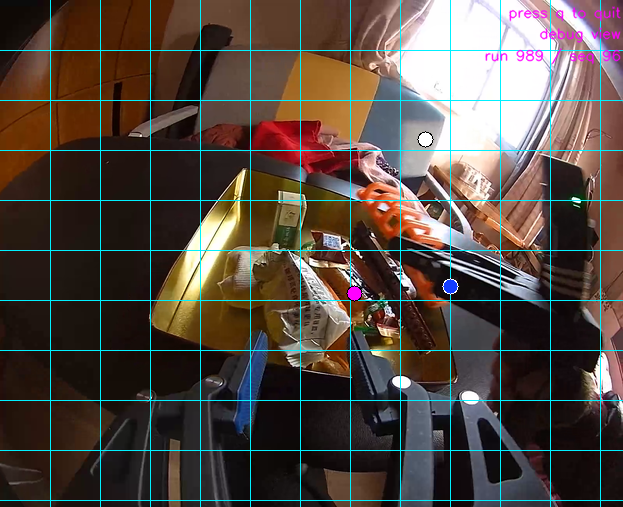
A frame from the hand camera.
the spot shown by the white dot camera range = 90.0 cm
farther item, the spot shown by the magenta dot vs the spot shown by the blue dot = The spot shown by the magenta dot
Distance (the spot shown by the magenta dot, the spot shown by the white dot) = 106.4 cm
